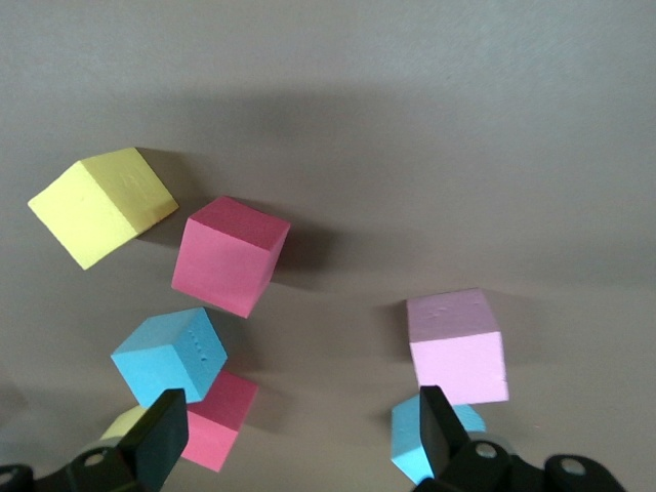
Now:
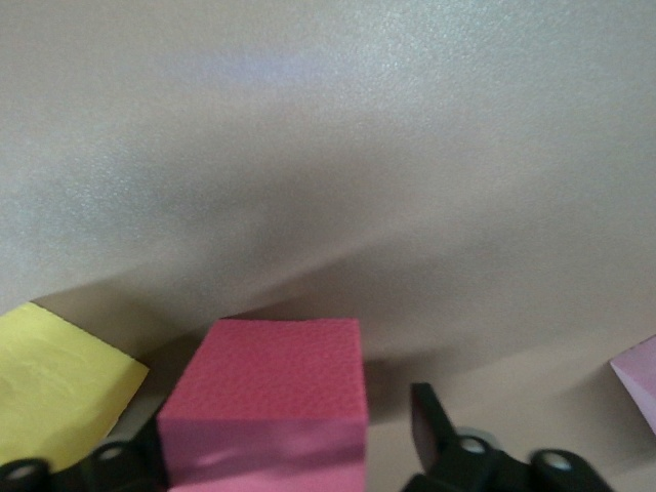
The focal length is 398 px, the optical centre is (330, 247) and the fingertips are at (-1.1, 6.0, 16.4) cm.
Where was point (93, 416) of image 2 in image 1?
[152, 213]
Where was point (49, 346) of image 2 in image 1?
[139, 173]
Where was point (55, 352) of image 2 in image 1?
[141, 177]
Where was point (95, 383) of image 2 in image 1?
[155, 200]
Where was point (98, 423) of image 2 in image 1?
[153, 217]
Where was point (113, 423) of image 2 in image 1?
[158, 220]
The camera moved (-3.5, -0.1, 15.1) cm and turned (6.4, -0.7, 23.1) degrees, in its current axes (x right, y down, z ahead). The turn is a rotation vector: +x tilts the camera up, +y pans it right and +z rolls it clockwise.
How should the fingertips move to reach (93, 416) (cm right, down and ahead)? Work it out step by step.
Same point in image 1: (152, 213)
Lens distortion: small
With the camera's turn undone = (152, 213) rotated by (-6.4, 0.7, -23.1) degrees = (166, 328)
Disparity in y = 328 − 416 = -88 px
Pixels from centre = 328 − 247 = 81 px
Depth = (focal length × move down − pixels from centre × move ahead) ÷ disparity = (398 × (-0.1) − 81 × 15.1) ÷ (-88) = (-39.8 − 1223.1) ÷ (-88) = -1262.9 ÷ (-88) = 14.4 cm
Right of the camera ≈ -8.7 cm
Down from the camera ≈ 6.2 cm
From the fingertips = (right, down, depth) − fingertips = (-8.7, 6.2, 14.4) − (-1.1, 6.0, 16.4) = (-7.6, 0.2, -2.0) cm
Is that point where the fingertips would close? no
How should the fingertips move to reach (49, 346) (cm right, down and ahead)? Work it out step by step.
Same point in image 1: (139, 173)
Lens distortion: small
With the camera's turn undone = (139, 173) rotated by (-6.4, 0.7, -23.1) degrees = (141, 296)
Disparity in x = 141 − 49 = 92 px
Pixels from centre = 141 − 330 = -189 px
Depth = (focal length × move right − pixels from centre × move ahead) ÷ disparity = (398 × (-3.5) − (-189) × 15.1) ÷ 92 = (-1393 − (-2853.9)) ÷ 92 = 1460.9 ÷ 92 = 15.9 cm
Right of the camera ≈ -11.4 cm
Down from the camera ≈ 4.0 cm
From the fingertips = (right, down, depth) − fingertips = (-11.4, 4.0, 15.9) − (-1.1, 6.0, 16.4) = (-10.3, -2.0, -0.5) cm
Is that point where the fingertips would close? no
